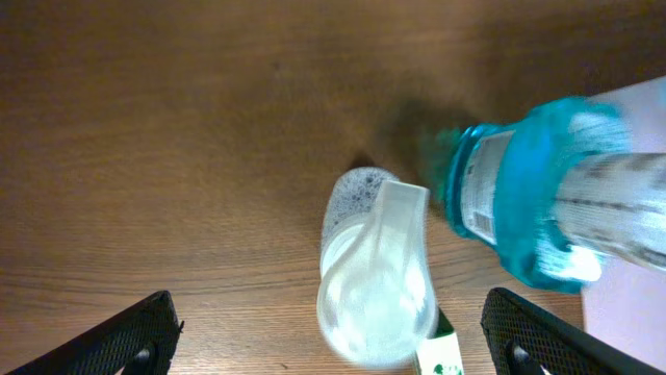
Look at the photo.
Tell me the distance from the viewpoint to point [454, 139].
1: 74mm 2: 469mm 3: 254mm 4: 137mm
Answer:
3
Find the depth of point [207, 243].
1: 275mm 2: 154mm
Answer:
1
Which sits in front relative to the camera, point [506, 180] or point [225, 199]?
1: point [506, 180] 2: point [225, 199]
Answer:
1
